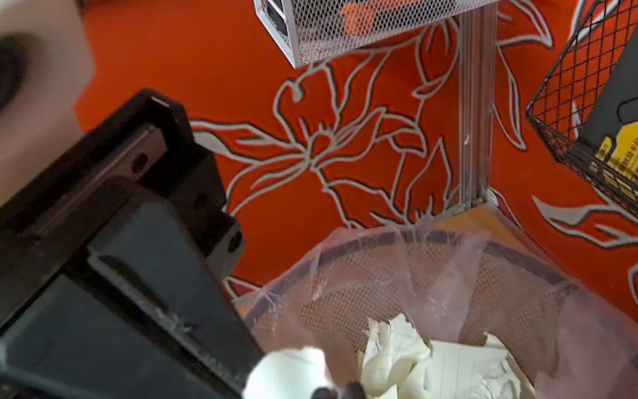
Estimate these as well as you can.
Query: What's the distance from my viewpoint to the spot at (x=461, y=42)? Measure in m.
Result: 0.642 metres
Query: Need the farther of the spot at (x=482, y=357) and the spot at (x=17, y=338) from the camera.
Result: the spot at (x=482, y=357)
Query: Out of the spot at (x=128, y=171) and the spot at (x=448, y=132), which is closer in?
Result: the spot at (x=128, y=171)
